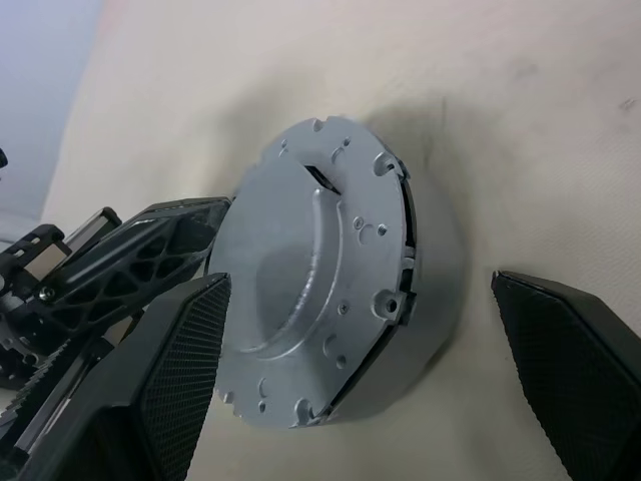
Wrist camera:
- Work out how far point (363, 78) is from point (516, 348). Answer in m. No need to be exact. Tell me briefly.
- The distance from point (363, 78) to point (516, 348) is 0.12 metres.
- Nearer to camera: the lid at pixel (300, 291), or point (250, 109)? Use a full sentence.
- Weighing the lid at pixel (300, 291) against point (250, 109) for camera distance, the nearer is the lid at pixel (300, 291).
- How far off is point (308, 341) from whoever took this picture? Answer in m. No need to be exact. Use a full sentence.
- Relative to the camera, point (308, 341) sits at a depth of 0.10 metres.
